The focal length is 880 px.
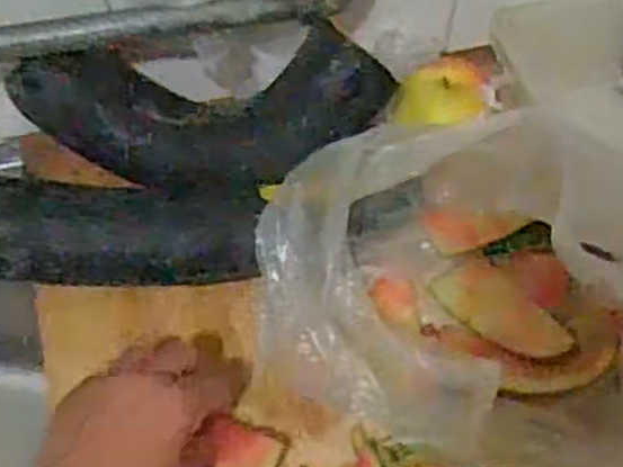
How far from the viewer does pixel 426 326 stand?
1.851 ft

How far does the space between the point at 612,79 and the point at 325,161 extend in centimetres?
30.6

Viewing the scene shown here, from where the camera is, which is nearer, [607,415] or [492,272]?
[607,415]

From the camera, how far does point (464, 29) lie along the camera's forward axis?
702mm

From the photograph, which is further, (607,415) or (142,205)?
(142,205)

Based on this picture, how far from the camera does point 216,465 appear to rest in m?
0.52

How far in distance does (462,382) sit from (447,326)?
68 millimetres

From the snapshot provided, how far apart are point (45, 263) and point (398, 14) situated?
0.30 m

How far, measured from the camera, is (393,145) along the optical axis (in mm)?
525

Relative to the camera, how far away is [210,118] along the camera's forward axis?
0.57 m

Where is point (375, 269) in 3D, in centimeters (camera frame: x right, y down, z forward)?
(4.1, 2.3, 56.4)

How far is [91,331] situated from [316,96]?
0.659 feet

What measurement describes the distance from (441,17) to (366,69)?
0.14 metres

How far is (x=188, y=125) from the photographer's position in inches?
22.69

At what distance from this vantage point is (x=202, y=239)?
0.58 meters

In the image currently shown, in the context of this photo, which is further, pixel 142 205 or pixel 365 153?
pixel 142 205

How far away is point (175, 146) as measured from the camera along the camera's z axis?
0.58 metres

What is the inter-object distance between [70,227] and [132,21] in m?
0.14

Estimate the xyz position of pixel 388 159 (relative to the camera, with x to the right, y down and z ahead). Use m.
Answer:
(0.046, -0.044, 0.526)

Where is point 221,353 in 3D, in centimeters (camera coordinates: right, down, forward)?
(-5.6, 7.5, 56.1)

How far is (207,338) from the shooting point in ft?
1.86
